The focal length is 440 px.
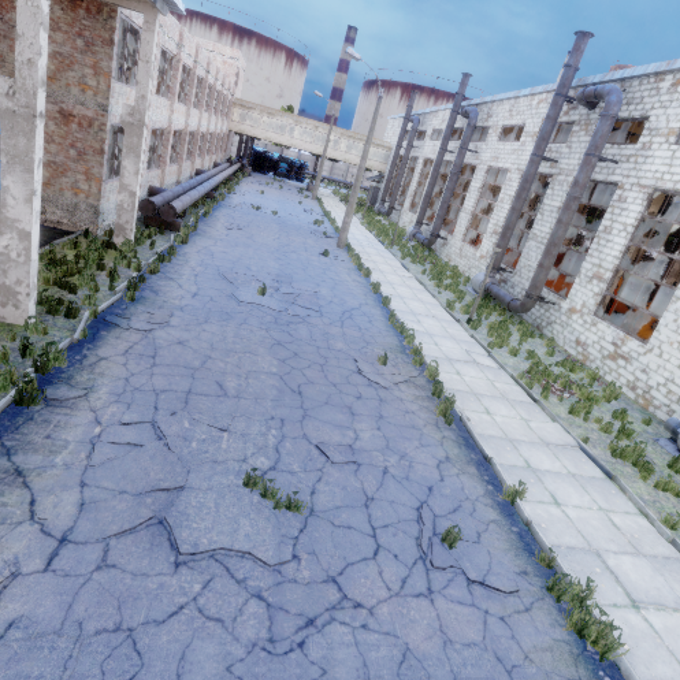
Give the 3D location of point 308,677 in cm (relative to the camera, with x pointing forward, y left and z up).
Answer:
(493, 33, -352)

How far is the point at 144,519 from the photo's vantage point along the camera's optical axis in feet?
19.5

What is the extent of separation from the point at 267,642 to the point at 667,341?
15.1 m

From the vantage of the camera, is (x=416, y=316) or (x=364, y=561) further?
(x=416, y=316)

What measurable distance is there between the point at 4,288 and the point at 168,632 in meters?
7.82

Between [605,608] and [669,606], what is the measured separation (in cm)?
121

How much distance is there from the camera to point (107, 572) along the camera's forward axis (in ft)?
17.4

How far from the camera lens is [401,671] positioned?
526cm

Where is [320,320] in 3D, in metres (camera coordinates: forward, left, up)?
(14.28, 0.63, 0.68)

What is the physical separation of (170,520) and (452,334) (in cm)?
1265

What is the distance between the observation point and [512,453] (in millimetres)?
10064

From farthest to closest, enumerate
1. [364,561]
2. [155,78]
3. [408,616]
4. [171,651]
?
[155,78]
[364,561]
[408,616]
[171,651]

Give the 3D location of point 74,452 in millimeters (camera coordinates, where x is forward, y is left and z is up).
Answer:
(6729, 4002, -1661)

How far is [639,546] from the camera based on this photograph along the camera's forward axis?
836 cm

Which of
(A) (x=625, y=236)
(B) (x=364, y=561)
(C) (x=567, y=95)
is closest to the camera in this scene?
(B) (x=364, y=561)

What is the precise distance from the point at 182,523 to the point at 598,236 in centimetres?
1861

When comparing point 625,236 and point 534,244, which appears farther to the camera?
point 534,244

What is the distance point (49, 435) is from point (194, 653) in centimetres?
403

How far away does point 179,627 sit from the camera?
5011 millimetres

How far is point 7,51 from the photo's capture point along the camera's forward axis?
1322 cm

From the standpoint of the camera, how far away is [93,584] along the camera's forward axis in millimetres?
5143

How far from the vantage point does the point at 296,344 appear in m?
12.2

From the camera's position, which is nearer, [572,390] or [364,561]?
[364,561]
